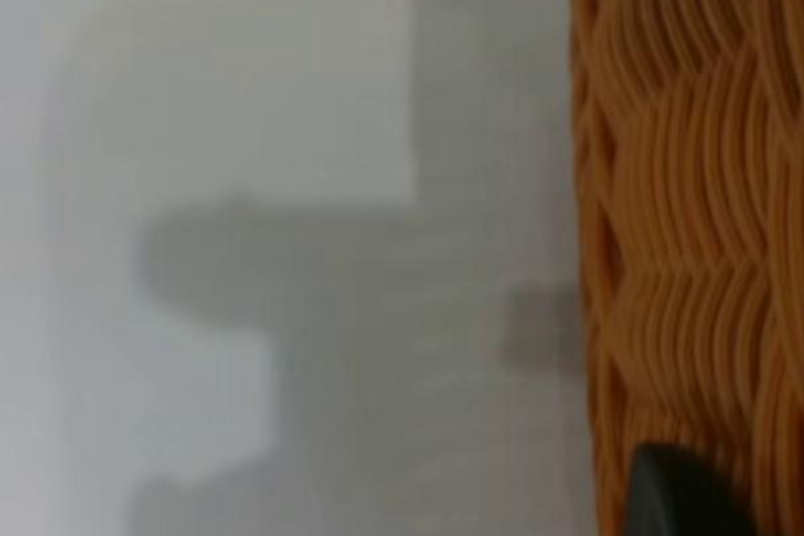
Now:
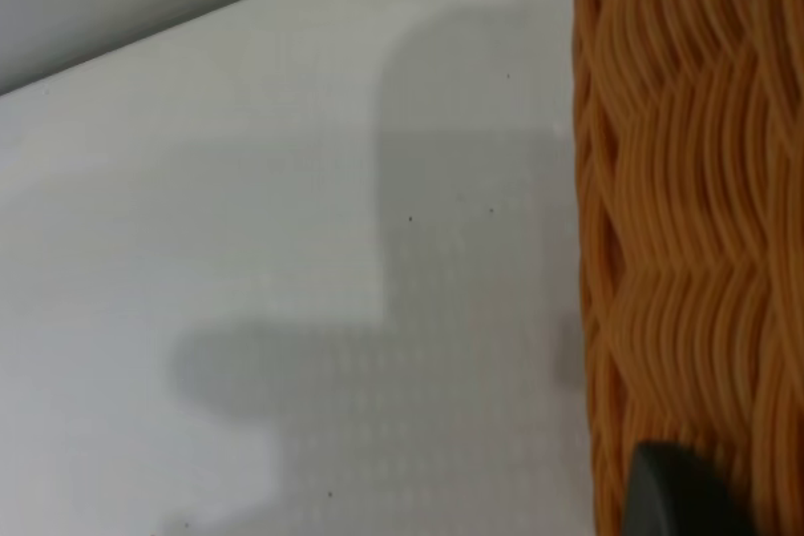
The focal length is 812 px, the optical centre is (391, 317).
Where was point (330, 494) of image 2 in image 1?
[295, 357]
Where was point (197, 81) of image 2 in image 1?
out of view
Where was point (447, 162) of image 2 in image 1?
out of view
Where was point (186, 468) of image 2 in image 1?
[114, 327]
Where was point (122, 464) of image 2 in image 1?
[33, 322]
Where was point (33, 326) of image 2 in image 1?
out of view
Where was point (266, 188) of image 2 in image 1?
out of view
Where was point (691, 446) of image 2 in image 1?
on the gripper
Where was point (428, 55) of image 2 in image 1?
out of view
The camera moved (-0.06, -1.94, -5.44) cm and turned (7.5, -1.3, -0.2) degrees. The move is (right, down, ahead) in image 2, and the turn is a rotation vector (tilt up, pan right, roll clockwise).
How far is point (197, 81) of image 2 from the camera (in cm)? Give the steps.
Same point in image 1: out of view, so can't triangulate
Depth by eye ≈ 29.8 cm
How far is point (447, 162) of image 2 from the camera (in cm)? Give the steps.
Same point in image 1: out of view, so can't triangulate
Depth by eye ≈ 29.7 cm
